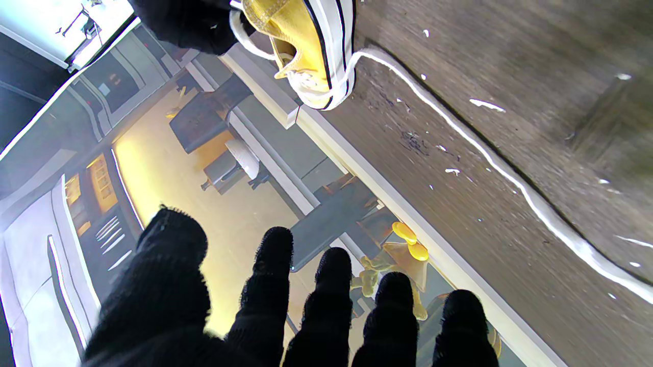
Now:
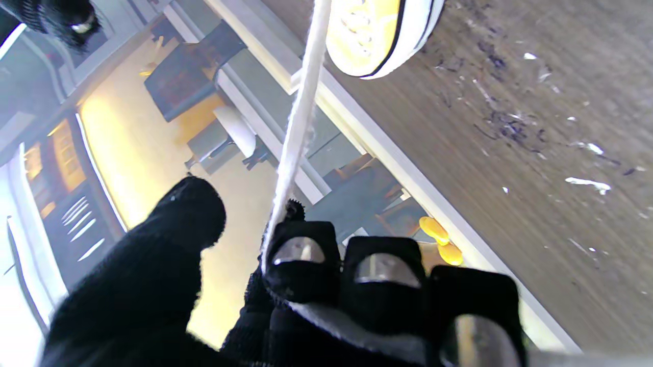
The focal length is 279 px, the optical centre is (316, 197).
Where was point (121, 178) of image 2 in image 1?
[147, 200]
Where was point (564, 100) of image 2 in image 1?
[421, 122]
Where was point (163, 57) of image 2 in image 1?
[185, 103]
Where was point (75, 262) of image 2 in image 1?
[105, 271]
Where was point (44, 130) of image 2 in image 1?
[83, 163]
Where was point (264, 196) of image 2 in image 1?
[265, 209]
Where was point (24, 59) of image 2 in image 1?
[69, 106]
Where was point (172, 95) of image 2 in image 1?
[192, 132]
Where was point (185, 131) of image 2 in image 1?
[202, 160]
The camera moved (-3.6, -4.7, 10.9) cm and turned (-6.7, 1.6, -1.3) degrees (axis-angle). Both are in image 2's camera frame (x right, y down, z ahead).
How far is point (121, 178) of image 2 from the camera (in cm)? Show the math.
Match in image 1: (147, 200)
Lens distortion: small
Without the rotation = (147, 200) rotated by (6.7, -1.6, 1.3) degrees = (135, 163)
Parallax in y = 163 - 178 = -15 px
Pixels from centre = 163 - 197 = -34 px
Depth = (focal length * move down - pixels from centre * move ahead) / parallax = (279 * (-4.7) - (-34) * 10.9) / (-15) = (-1311.3 - (-370.6)) / (-15) = -940.7 / (-15) = 62.7 cm
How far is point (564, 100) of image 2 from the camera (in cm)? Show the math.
Match in image 1: (421, 122)
Lens distortion: small
Without the rotation = (421, 122) rotated by (6.7, -1.6, 1.3) degrees = (418, 89)
Parallax in x = 418 - 564 = -146 px
Pixels from centre = 418 - 316 = 102 px
Depth = (focal length * move right - pixels from centre * move ahead) / parallax = (279 * (-3.6) - 102 * 10.9) / (-146) = (-1004.4 - 1111.8) / (-146) = -2116.2 / (-146) = 14.5 cm
